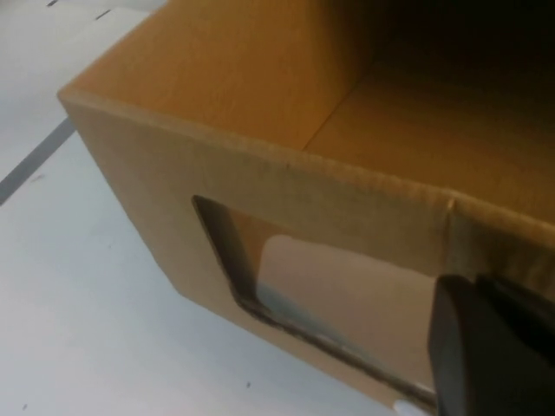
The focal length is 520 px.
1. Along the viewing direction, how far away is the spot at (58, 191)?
Its depth is about 599 mm.
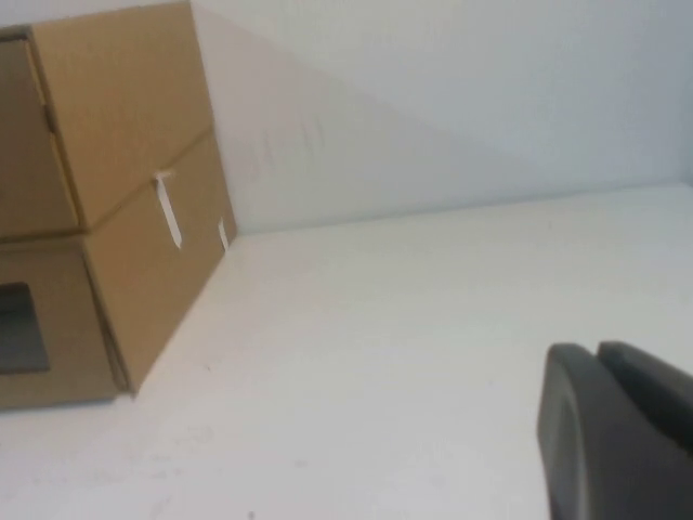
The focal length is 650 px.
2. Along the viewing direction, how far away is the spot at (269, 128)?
Its depth is about 792 mm.
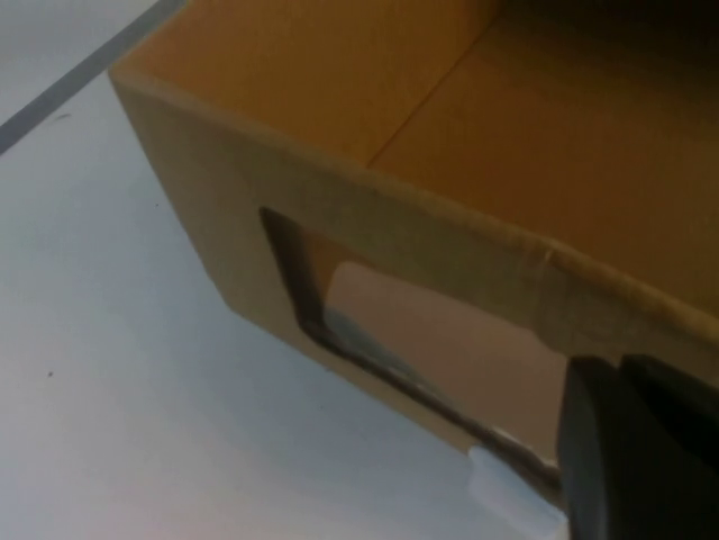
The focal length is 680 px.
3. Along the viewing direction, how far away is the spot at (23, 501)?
Its depth is about 378 mm.
